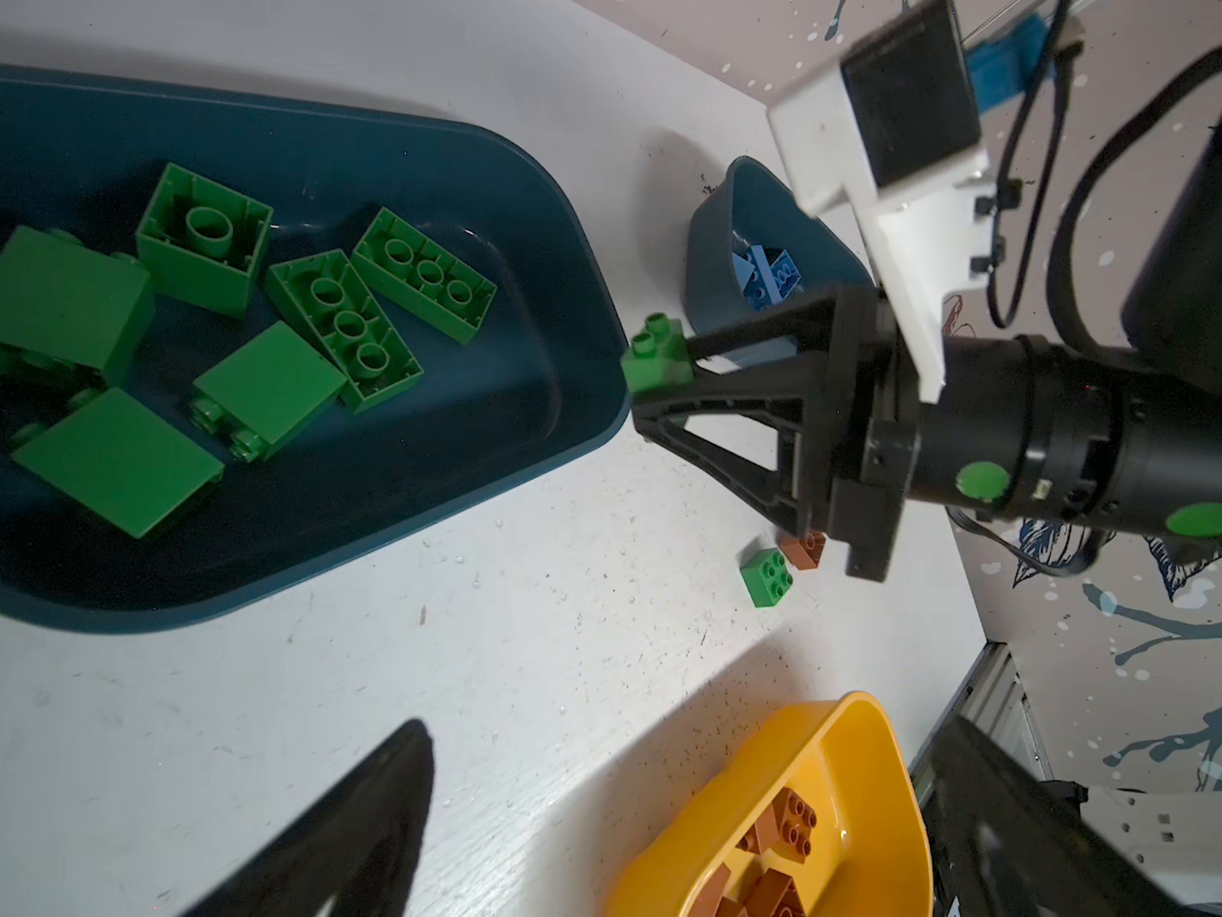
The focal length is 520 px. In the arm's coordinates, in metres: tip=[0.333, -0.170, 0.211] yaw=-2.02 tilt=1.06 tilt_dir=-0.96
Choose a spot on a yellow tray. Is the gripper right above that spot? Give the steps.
Yellow tray: pixel (841, 775)
Where the gripper would land: (382, 708)
Gap right in the image ≈ 0.335 m
Gap up in the image ≈ -0.055 m
Image right, in the arm's axes = (cos(yaw), sin(yaw)) = (cos(-2.02), sin(-2.02)) = (-0.434, -0.901)
Image up, in the arm's axes = (-sin(yaw), cos(yaw)) = (0.901, -0.434)
Move = gap right × image right + gap up × image up = 0.335 × (-0.434, -0.901) + (-0.055) × (0.901, -0.434) = (-0.195, -0.278) m
Target = tip + move = (0.333, -0.170) + (-0.195, -0.278) = (0.138, -0.448) m
Distance to move = √((-0.195)² + (-0.278)²) = 0.340 m
Lined up (within 0.02 m)? 0.340 ≥ 0.02, so no
